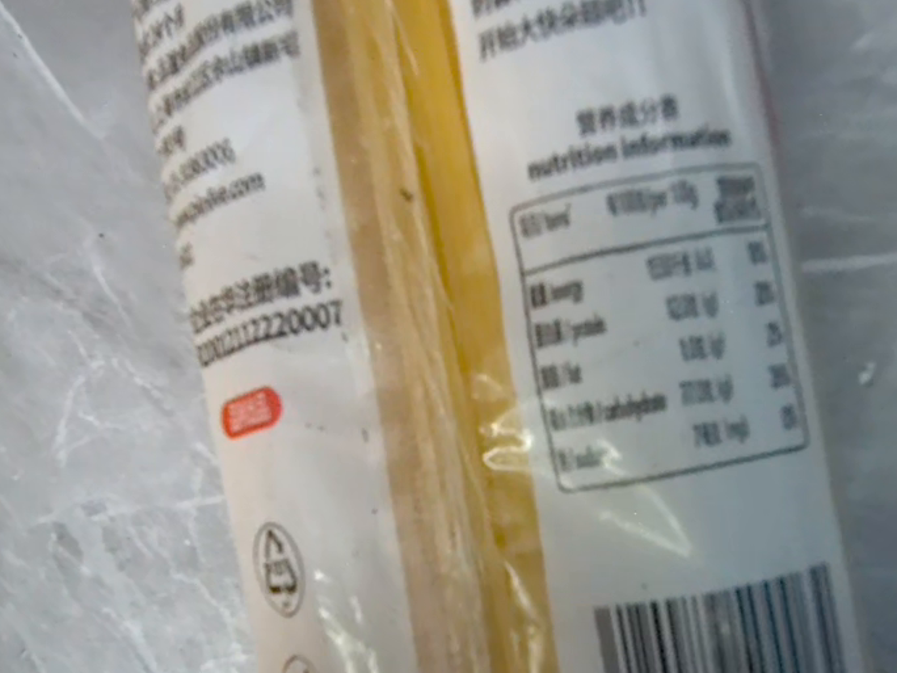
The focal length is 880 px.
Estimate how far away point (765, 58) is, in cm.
12.0
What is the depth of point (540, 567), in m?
0.097
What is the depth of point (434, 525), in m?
0.100
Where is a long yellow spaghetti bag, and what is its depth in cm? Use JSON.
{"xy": [443, 38], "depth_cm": 9.9}
